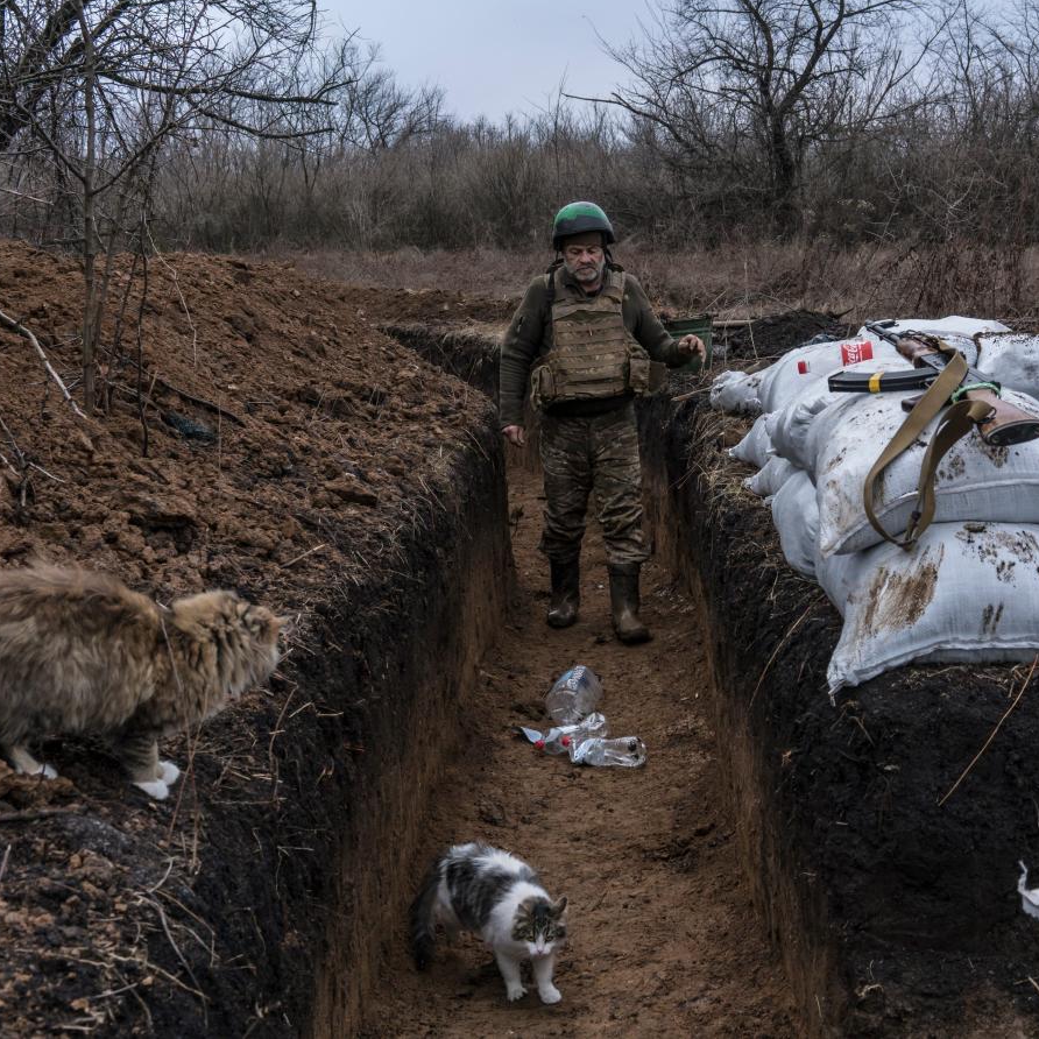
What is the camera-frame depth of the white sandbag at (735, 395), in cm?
826.6
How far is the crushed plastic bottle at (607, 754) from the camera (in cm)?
624.6
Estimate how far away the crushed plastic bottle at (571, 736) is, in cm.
644.1
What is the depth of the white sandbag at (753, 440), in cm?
684.0
